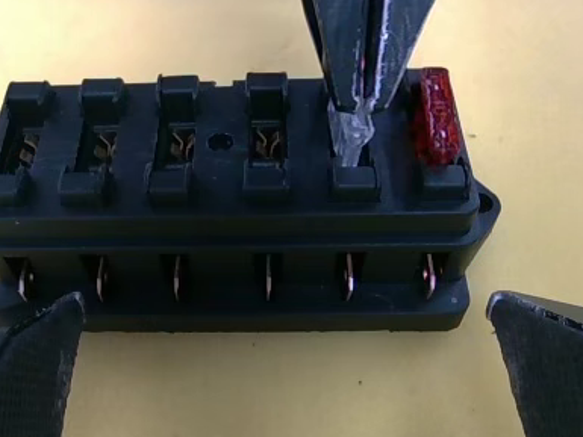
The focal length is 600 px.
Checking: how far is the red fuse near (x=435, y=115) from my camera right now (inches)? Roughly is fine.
The camera is 4 in from the red fuse near (x=435, y=115).
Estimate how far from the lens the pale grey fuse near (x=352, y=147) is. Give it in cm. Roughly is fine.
10 cm or so.
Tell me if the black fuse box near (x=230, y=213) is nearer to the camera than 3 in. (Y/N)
N
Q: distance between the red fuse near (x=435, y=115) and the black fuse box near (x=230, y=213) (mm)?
I'd say 39 mm.
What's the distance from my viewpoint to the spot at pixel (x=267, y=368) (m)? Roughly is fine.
Depth: 0.11 m.
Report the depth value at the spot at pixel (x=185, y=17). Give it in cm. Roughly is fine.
Maybe 18 cm.
